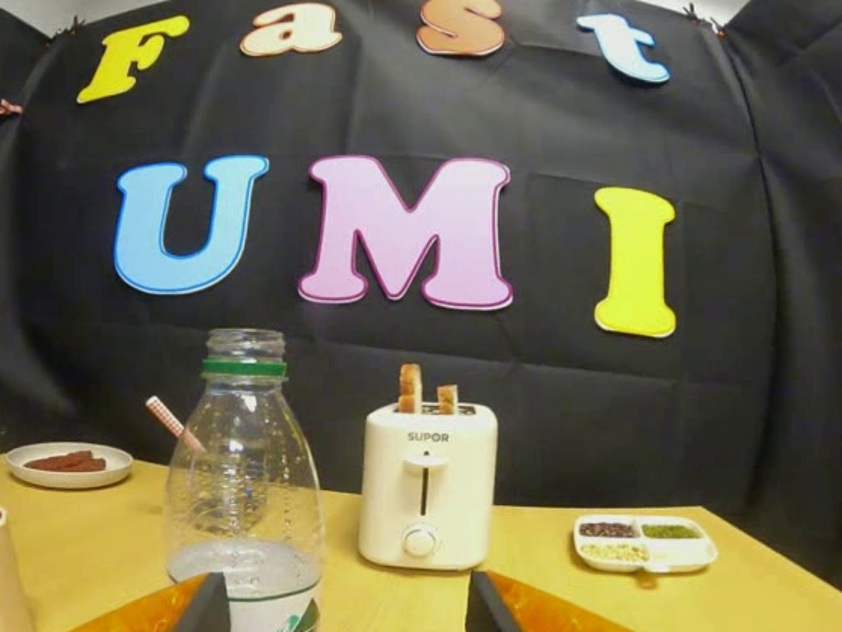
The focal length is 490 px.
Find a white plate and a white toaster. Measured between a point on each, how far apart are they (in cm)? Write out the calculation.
White plate: pixel (675, 552), depth ~ 39.4 cm
White toaster: pixel (426, 447), depth ~ 42.4 cm
Offset in the image plane ~ 29.3 cm
Depth offset = 42.4 - 39.4 = 3.0 cm
Total distance = sqrt(offset in the image plane**2 + depth offset**2) = sqrt(29.3**2 + 3.0**2) = 29.5 cm
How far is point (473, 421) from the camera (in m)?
0.430
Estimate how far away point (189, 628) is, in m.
0.103
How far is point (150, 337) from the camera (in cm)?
89.8
